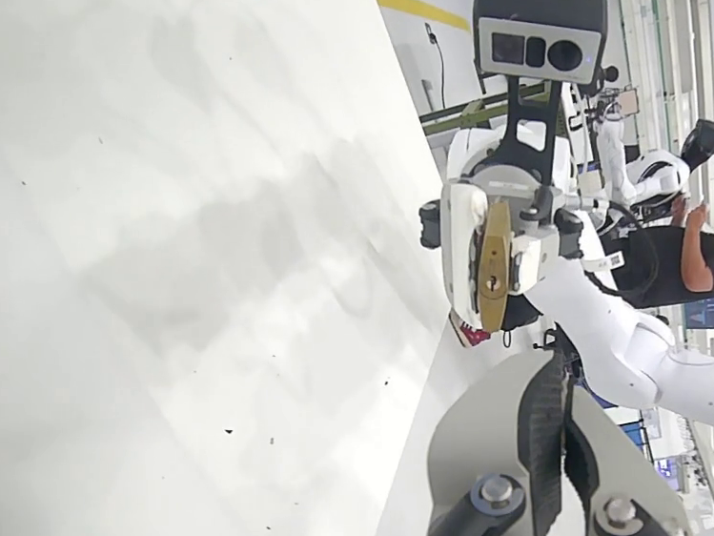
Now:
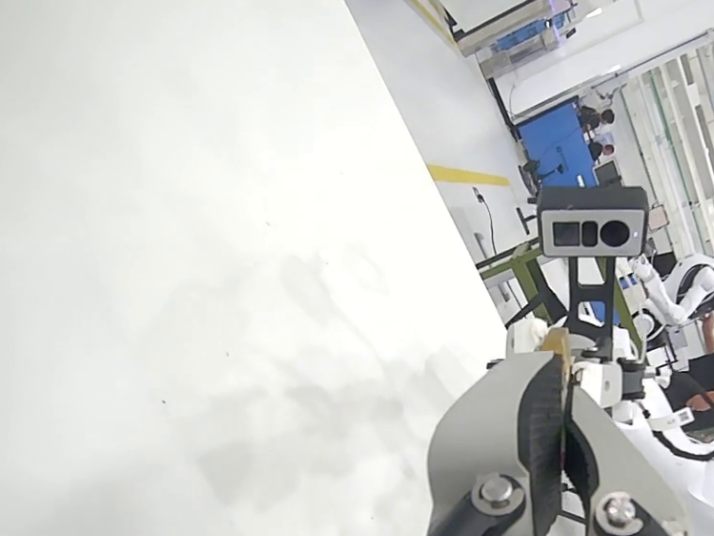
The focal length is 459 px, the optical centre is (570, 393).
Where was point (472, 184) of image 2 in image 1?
[424, 19]
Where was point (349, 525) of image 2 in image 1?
[247, 356]
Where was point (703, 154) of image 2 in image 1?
[688, 40]
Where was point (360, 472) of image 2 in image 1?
[263, 304]
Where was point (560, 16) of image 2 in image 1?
out of view
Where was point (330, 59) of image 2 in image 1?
out of view
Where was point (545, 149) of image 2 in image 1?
out of view
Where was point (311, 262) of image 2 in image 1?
[212, 52]
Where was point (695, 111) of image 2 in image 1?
out of view
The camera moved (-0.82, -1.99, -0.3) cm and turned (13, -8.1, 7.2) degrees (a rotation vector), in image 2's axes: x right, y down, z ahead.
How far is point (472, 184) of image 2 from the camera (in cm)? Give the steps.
Match in image 1: (424, 19)
Lens distortion: too large to triangulate
Depth by eye ≈ 324.2 cm
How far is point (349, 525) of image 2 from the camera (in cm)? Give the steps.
Match in image 1: (247, 356)
Lens distortion: too large to triangulate
Depth by eye ≈ 26.6 cm
